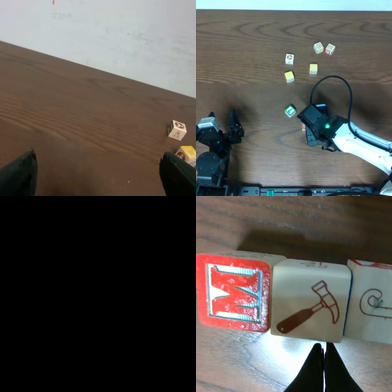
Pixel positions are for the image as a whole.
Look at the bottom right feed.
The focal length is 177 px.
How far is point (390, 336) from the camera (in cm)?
7.1
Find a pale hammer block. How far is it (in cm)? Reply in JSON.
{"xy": [311, 299], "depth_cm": 6.9}
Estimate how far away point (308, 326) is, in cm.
7.2
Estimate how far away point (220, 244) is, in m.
0.10
